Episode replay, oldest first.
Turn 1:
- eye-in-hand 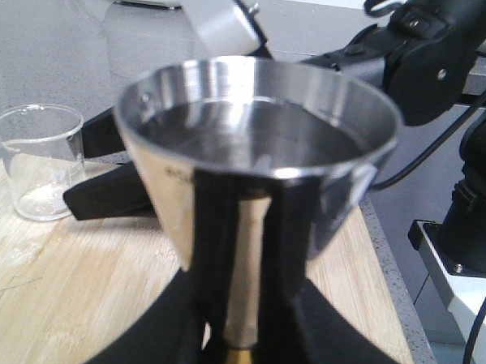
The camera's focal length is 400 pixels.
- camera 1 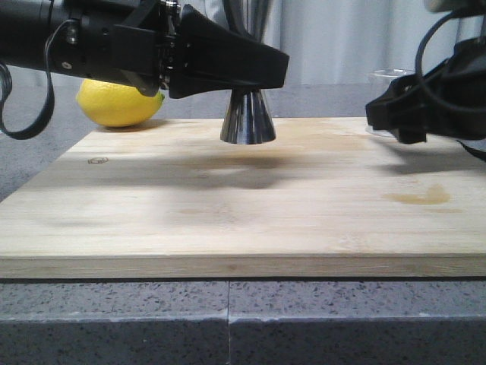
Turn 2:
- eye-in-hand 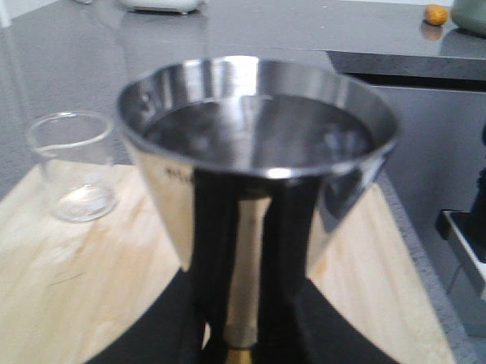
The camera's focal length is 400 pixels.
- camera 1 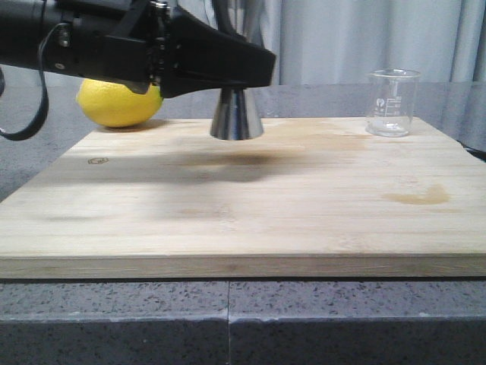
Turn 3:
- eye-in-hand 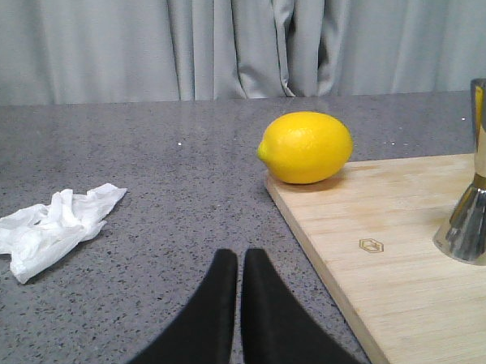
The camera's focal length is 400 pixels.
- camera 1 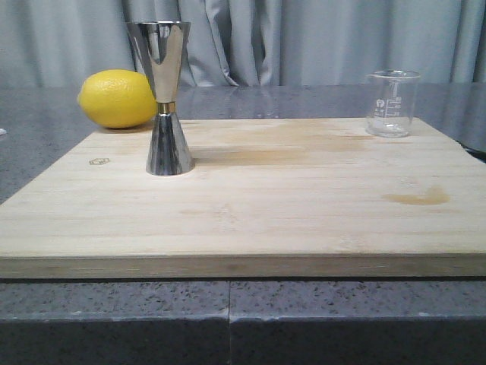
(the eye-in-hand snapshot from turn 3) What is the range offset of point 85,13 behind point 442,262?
32.9 cm
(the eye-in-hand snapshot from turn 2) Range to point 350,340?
7.4 cm
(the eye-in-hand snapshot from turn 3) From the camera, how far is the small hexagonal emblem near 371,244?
28.7 cm
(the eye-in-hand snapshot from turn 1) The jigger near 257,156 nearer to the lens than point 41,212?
yep
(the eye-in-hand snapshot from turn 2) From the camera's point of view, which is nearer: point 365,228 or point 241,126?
point 241,126
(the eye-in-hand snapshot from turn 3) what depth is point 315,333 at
7.5 cm
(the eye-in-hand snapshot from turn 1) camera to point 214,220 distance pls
6.2 cm
